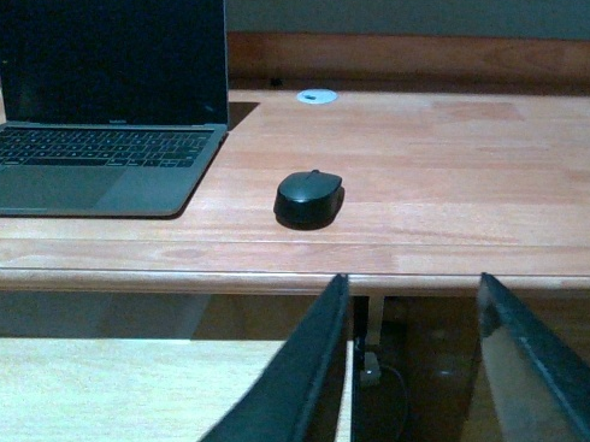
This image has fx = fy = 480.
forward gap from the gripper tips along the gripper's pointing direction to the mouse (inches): 11.9
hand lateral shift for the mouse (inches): left 2.4
